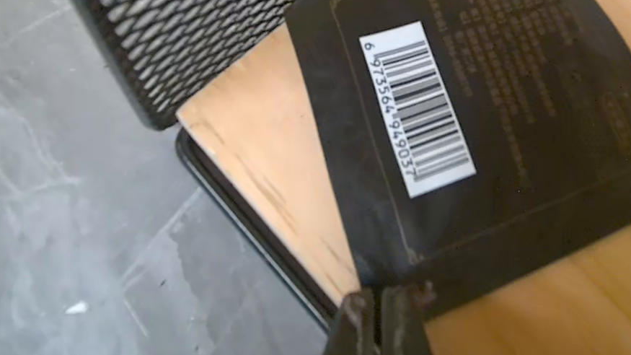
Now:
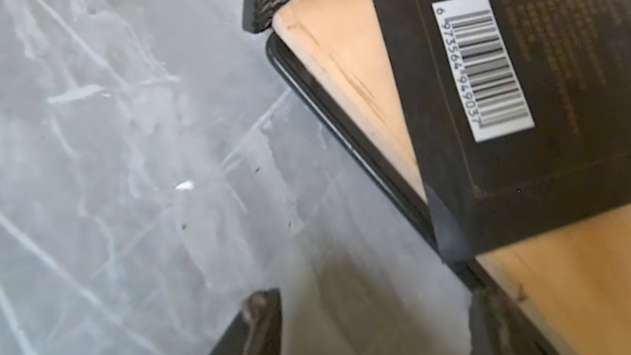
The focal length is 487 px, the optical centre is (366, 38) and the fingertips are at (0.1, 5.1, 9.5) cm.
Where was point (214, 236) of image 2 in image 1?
out of view
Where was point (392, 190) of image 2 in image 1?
[311, 301]
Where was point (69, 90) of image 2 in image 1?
out of view
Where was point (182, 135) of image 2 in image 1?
[78, 247]
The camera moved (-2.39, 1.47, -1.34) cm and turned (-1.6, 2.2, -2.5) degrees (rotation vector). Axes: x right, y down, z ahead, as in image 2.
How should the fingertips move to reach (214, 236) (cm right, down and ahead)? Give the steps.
In image 1: out of view, so can't triangulate
Depth by eye ≈ 11.0 cm
Right of the camera ≈ -3.4 cm
Down from the camera ≈ 4.2 cm
Offset = (right, down, depth) − fingertips = (-3.4, 4.2, 11.0) − (0.1, 5.1, 9.5) = (-3.5, -0.9, 1.5) cm
Would the fingertips close on that exact spot? no
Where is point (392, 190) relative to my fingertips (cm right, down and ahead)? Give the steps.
In image 1: (311, 301)
Lens distortion: small
With the camera's turn undone = (311, 301) rotated by (1.6, -2.2, 2.5) degrees = (282, 282)
Disparity in x = 282 − 392 = -110 px
Pixels from centre = 282 − 366 = -84 px
Depth = (focal length × move right − pixels from centre × move ahead) / disparity = (487 × (-2.39) − (-84) × (-1.34)) / (-110) = (-1163.93 − 112.56) / (-110) = -1276.49 / (-110) = 11.6 cm
Right of the camera ≈ 0.6 cm
Down from the camera ≈ 3.3 cm
Offset = (right, down, depth) − fingertips = (0.6, 3.3, 11.6) − (0.1, 5.1, 9.5) = (0.5, -1.8, 2.1) cm
Would the fingertips close on that exact spot? no
